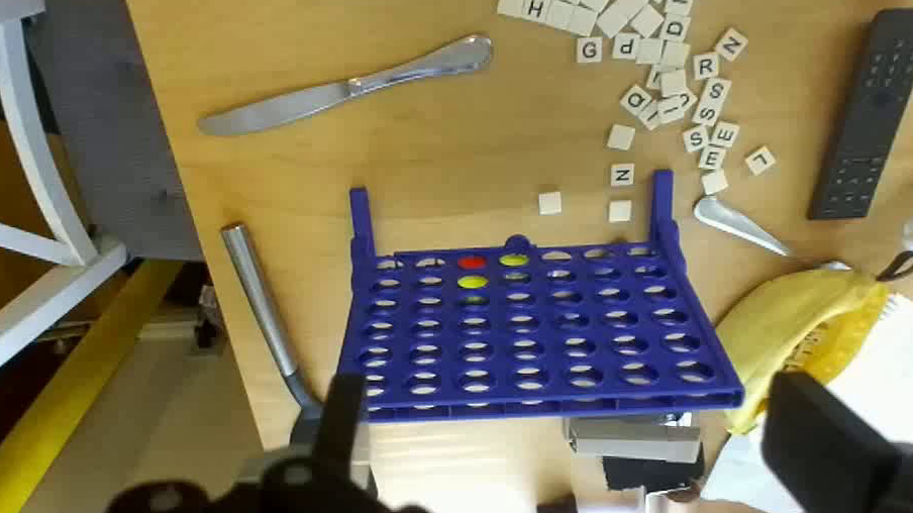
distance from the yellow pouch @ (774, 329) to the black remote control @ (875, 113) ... 20.3 centimeters
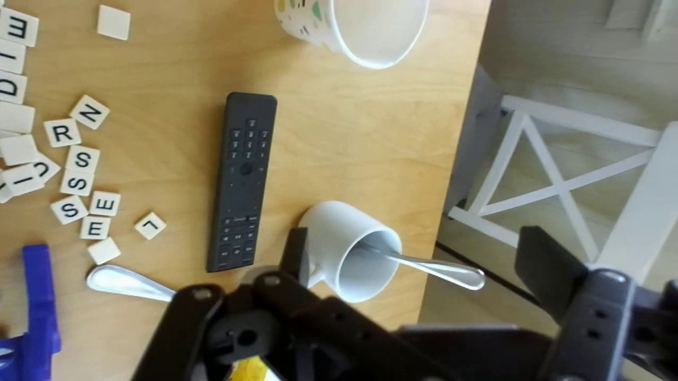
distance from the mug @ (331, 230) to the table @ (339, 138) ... 10.5 centimeters
